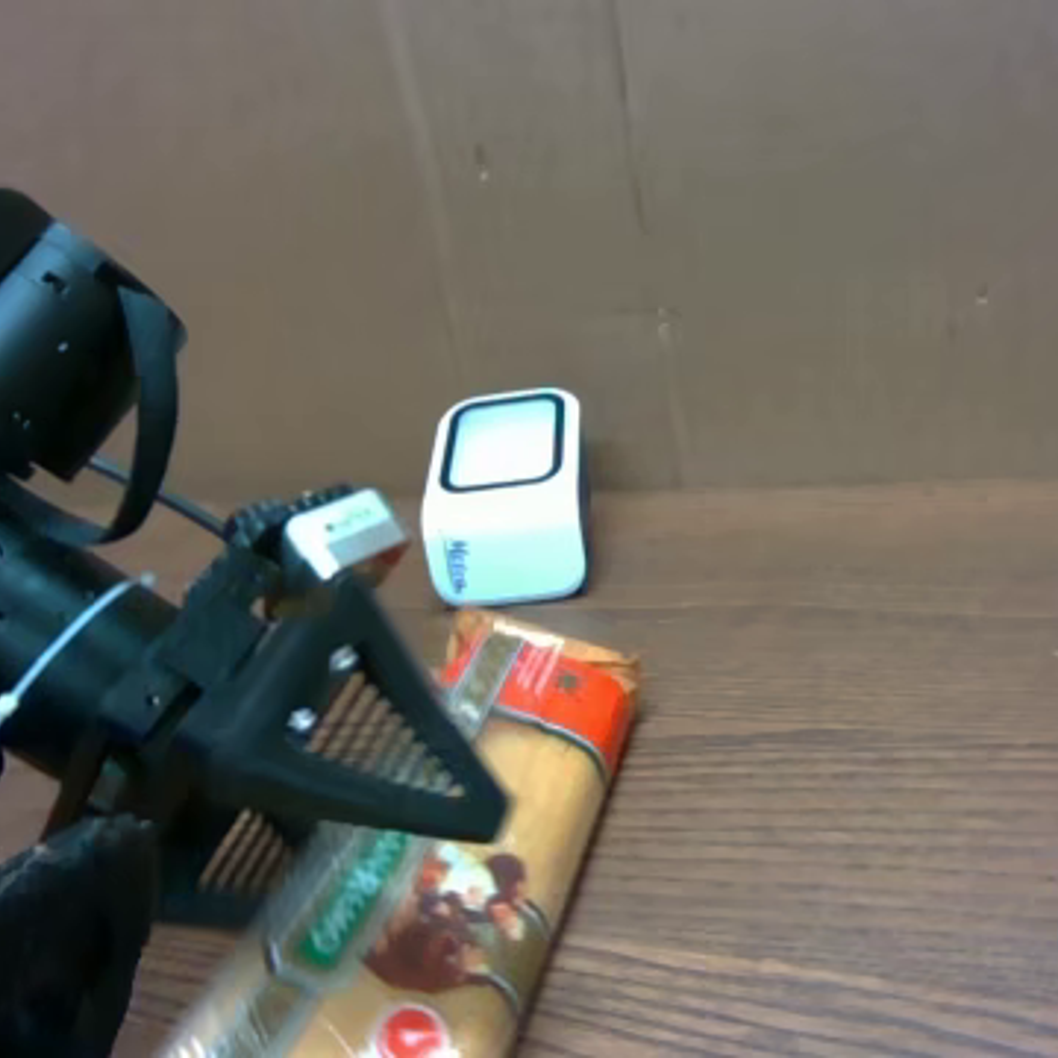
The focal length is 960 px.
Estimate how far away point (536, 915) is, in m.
0.309
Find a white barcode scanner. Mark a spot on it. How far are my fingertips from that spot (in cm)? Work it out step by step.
Where the fingertips would meet: pixel (600, 875), depth ≈ 9.5 cm
White barcode scanner: pixel (509, 501), depth ≈ 53.1 cm
Ahead = object depth - fingertip depth = 53.1 - 9.5 = 43.6 cm
Right of the fingertips ≈ -5.1 cm
Down from the fingertips ≈ -4.8 cm
Distance = √(ahead² + right² + down²) = √(43.6² + (-5.1)² + (-4.8)²) = 44.2 cm
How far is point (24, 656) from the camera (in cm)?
23.9
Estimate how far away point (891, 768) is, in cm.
37.7
